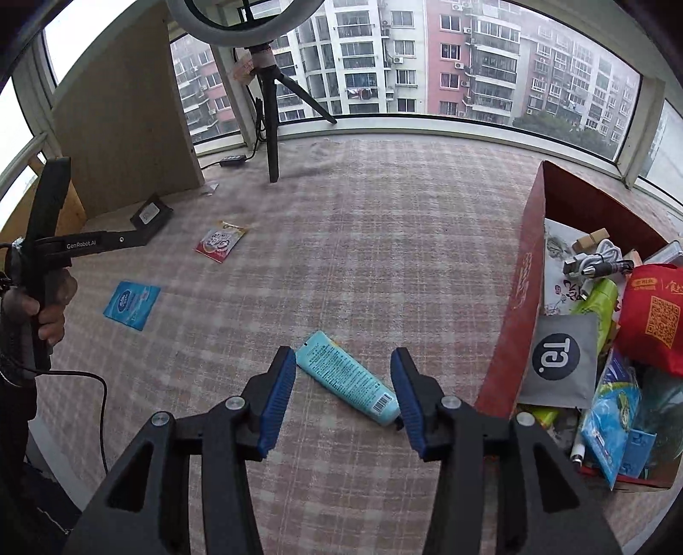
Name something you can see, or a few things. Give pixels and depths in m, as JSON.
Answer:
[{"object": "light blue tube", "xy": [348, 378], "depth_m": 0.200}, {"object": "blue packet", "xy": [131, 304], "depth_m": 0.288}, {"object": "black wipes pack", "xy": [150, 214], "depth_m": 0.387}, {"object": "red box", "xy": [523, 299], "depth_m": 0.167}, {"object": "sachet", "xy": [220, 243], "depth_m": 0.320}]

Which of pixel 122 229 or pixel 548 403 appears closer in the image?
pixel 548 403

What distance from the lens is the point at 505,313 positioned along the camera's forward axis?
0.727ft

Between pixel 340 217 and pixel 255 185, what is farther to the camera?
pixel 255 185

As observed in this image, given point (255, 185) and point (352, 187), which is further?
point (255, 185)

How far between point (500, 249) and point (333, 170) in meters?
0.265

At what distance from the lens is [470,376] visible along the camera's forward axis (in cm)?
19.7

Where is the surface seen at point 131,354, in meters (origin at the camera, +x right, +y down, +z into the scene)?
(-0.271, 0.090, 0.247)

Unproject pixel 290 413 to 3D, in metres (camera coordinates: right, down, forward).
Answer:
(-0.044, 0.109, 0.200)

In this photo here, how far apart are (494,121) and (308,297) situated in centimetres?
49.8

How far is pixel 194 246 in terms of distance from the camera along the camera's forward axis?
1.080 ft

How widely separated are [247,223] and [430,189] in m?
0.253

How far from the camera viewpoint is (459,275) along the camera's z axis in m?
0.252

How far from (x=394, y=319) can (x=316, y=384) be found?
0.295 feet

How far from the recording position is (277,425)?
8.0 cm

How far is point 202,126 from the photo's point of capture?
1.522 feet

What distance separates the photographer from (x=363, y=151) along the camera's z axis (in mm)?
401

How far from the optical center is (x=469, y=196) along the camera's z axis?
313mm
